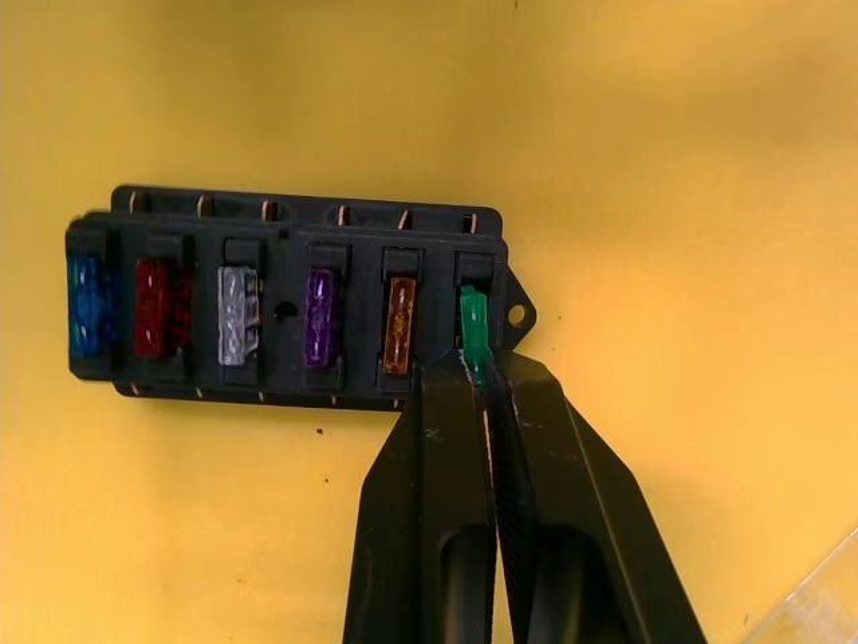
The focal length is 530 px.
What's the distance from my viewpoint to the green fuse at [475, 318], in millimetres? 98
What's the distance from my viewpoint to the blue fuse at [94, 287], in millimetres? 113
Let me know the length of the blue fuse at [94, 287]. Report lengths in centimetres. 2.1
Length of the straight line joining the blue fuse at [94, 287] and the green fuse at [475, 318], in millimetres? 82
